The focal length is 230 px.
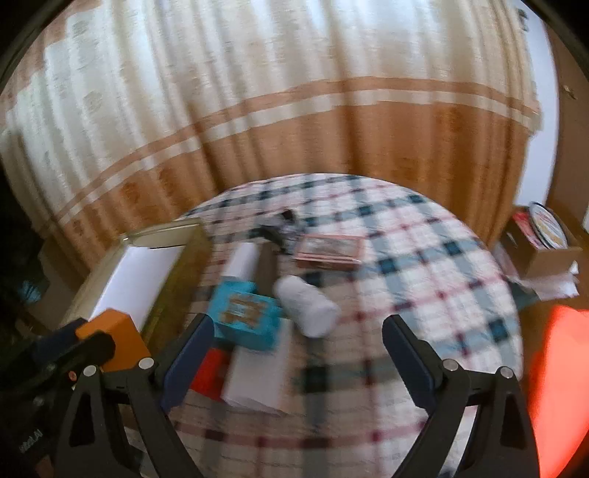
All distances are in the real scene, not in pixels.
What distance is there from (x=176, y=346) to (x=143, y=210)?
71.1 centimetres

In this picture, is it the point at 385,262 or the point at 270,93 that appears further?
the point at 270,93

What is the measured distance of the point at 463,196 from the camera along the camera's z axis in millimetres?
519

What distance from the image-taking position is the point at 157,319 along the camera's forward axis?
18.2 centimetres

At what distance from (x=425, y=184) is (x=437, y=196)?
0.082 m

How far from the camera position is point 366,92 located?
0.362m

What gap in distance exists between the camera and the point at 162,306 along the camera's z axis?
19.3 centimetres

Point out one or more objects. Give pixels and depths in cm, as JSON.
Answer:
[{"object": "teal box", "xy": [245, 314], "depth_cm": 15.2}, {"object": "brown flat packet", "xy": [328, 248], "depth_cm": 24.8}, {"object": "white cylinder", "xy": [307, 307], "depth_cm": 17.7}, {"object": "checked cloth", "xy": [423, 265], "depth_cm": 21.2}, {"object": "flat white box", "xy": [258, 375], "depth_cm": 14.8}]

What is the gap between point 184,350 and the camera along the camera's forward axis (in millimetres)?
77

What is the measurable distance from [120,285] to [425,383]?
400mm

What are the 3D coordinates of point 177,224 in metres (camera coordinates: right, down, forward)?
(-0.189, -0.045, 0.319)

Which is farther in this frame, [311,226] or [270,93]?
[270,93]

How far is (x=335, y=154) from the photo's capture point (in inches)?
17.08

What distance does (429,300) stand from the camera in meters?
0.181

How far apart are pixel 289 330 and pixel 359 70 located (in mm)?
476

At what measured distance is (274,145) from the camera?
44.4 centimetres

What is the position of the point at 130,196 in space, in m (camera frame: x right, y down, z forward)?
(-0.521, -0.179, 0.552)

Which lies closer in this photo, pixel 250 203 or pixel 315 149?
pixel 250 203
